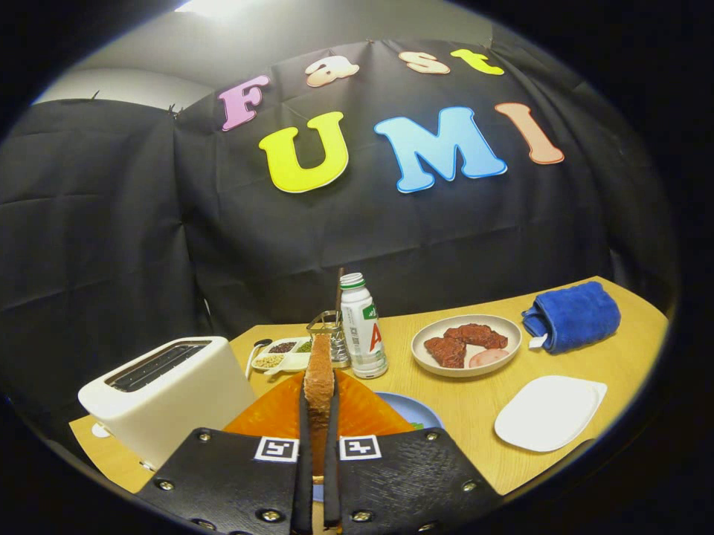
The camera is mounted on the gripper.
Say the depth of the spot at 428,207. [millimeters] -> The depth is 665 millimeters.
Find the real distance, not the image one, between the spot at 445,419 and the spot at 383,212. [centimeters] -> Roughly 61.4 centimeters in a straight line.
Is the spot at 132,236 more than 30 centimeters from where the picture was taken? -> yep
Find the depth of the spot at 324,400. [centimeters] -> 10.0 centimeters from the camera.
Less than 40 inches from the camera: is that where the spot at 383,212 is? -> yep
